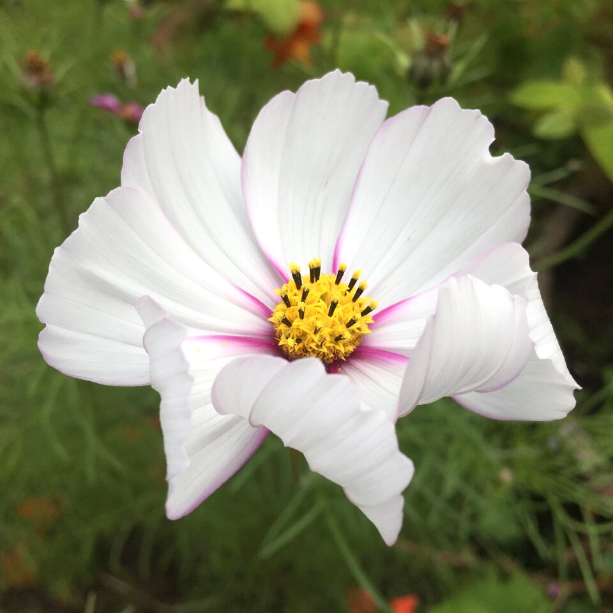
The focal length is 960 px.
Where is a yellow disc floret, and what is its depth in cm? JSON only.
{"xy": [321, 314], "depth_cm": 14.8}
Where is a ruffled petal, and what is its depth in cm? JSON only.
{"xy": [124, 276], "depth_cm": 13.5}
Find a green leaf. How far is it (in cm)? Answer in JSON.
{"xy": [547, 96], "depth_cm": 23.5}
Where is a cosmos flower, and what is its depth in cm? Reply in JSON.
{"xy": [317, 320], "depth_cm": 14.7}
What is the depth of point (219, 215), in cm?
15.1
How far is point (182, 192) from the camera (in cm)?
14.5
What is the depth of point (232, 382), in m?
0.120
